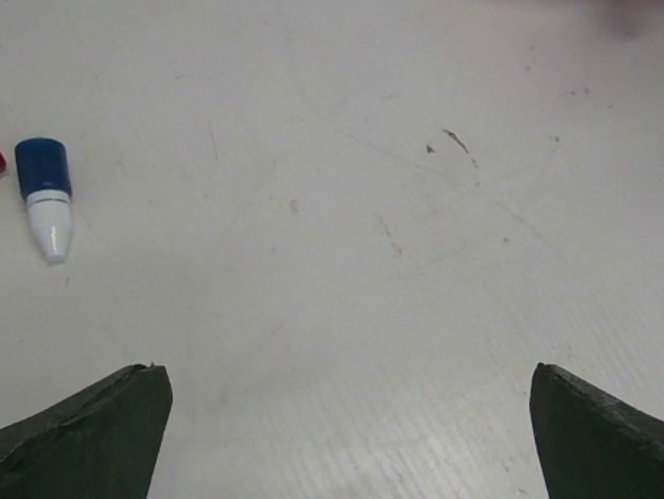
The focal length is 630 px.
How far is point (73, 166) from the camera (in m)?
0.28
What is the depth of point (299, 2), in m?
0.34
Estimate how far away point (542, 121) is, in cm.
34.0
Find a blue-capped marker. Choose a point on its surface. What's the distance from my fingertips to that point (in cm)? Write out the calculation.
Where the fingertips would meet: at (346, 380), depth: about 14.9 cm
Blue-capped marker: at (42, 168), depth: about 26.2 cm
Forward = object depth - fingertip depth = 26.2 - 14.9 = 11.3 cm
Right of the fingertips: about -12.8 cm
Down from the fingertips: about -7.4 cm
Straight-line distance = sqrt(forward^2 + right^2 + down^2) = sqrt(11.3^2 + (-12.8)^2 + (-7.4)^2) = 18.6 cm
